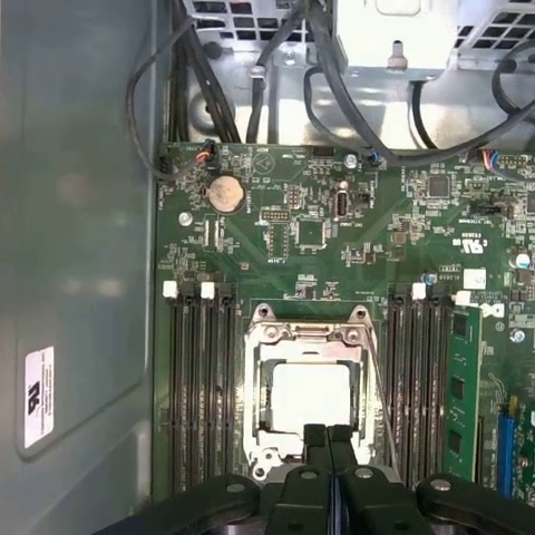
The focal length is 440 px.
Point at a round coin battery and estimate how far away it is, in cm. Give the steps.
Pixel: (224, 194)
Opposite edges: (217, 177), (234, 212)
Span in the image = √((234 − 217)² + (212 − 177)²) = 39 px
Physical span ≈ 2.2 cm
Distance from the camera = focal length × physical span / span in the image = 440 × 2.2 / 39 = 24.8 cm
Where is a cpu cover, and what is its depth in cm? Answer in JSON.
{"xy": [308, 333], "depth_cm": 25.0}
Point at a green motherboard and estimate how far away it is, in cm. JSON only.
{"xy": [317, 223], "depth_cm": 25.5}
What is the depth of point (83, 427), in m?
0.176
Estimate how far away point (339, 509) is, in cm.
11.3
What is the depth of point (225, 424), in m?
0.253
